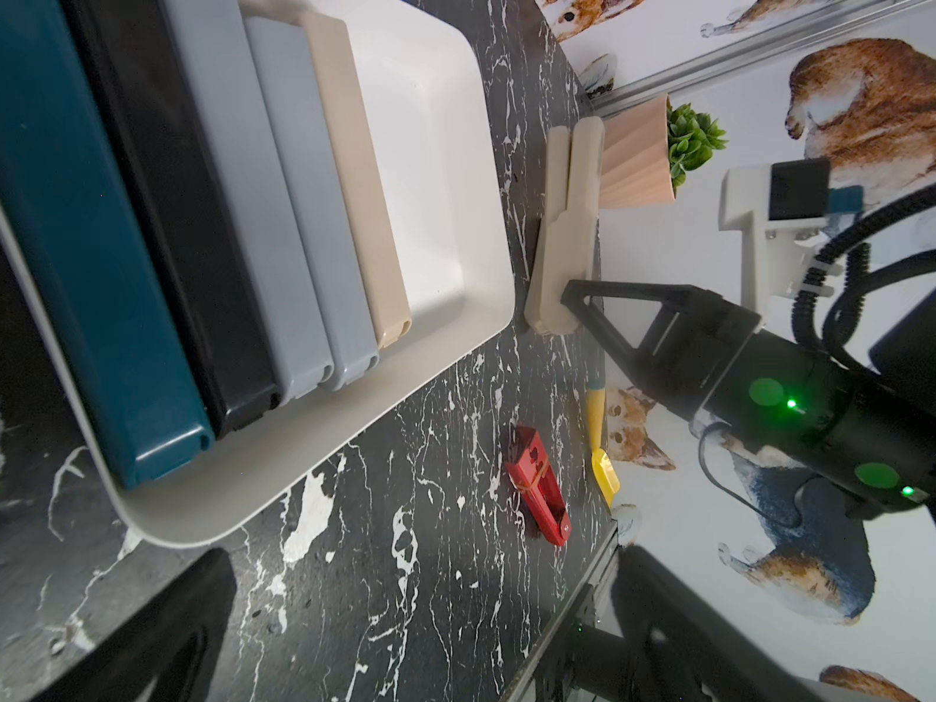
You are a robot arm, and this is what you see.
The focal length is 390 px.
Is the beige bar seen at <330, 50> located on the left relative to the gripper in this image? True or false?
true
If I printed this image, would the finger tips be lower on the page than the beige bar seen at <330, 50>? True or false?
True.
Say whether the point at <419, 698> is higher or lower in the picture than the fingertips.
The point at <419, 698> is lower in the picture.
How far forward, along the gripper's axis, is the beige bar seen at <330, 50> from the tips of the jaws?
The beige bar seen at <330, 50>: 5.5 in.
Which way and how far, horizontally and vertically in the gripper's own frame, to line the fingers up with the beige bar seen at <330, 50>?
Go 1.6 in to the left and 4.6 in up.
